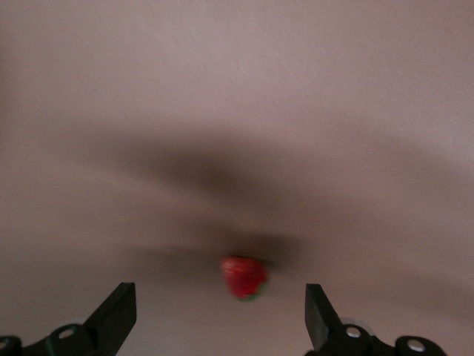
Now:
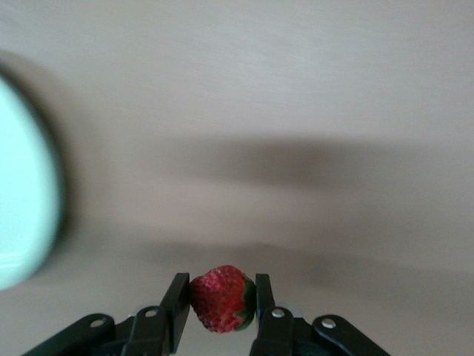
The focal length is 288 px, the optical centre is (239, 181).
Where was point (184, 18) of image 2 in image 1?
out of view
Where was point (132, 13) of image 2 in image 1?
out of view
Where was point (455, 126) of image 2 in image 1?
[355, 118]
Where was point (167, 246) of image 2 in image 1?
[66, 186]
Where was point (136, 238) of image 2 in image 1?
[29, 172]
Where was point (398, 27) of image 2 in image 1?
[328, 20]
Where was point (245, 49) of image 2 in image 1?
out of view
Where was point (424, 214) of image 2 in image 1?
[318, 190]
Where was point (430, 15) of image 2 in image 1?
[353, 18]
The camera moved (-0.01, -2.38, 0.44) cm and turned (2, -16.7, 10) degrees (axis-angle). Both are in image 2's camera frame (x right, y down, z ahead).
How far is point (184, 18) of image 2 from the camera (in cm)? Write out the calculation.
In image 1: out of view, so can't triangulate
Estimated depth ≈ 18.1 cm
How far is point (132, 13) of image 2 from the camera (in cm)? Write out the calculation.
In image 1: out of view, so can't triangulate
Estimated depth ≈ 18.5 cm
